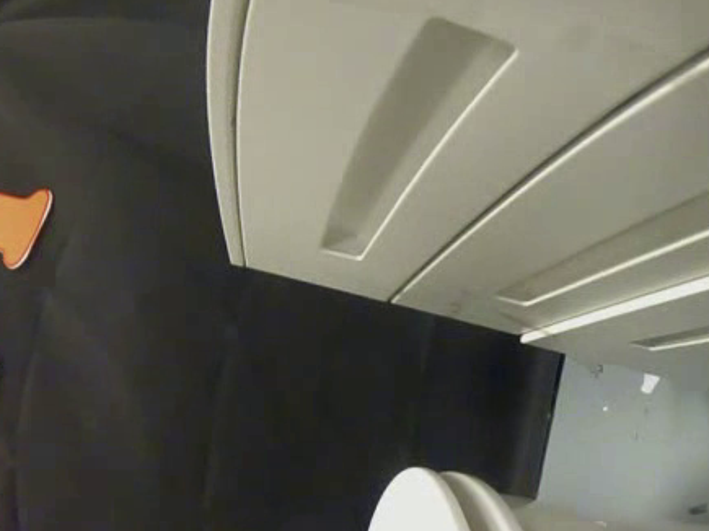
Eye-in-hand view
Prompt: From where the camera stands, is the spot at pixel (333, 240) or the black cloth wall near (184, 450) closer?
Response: The spot at pixel (333, 240)

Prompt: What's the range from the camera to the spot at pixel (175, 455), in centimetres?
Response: 87.4 centimetres

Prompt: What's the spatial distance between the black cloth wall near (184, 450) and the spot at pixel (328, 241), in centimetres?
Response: 72.6 centimetres

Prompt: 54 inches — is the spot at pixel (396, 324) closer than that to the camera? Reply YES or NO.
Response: YES

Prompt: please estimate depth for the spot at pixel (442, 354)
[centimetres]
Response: 99.6 centimetres

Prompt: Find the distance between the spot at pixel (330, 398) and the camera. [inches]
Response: 37.1 inches

